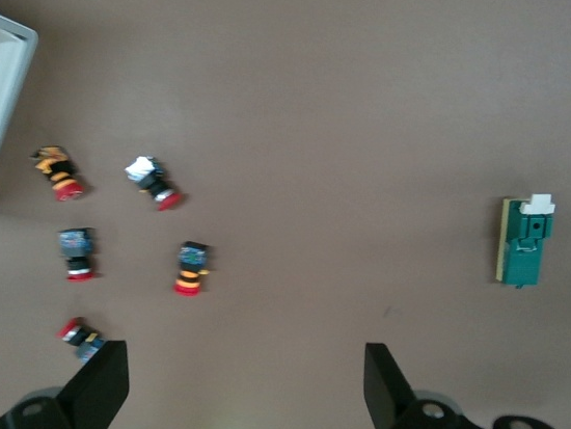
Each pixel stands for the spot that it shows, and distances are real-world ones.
The segment joining point column 327, row 101 and point column 368, row 173 has a length of 11.8 cm.
The camera sees point column 37, row 418 at a depth of 10.0 cm.
The distance of point column 162, row 43 from point column 37, row 418 is about 55.2 cm.
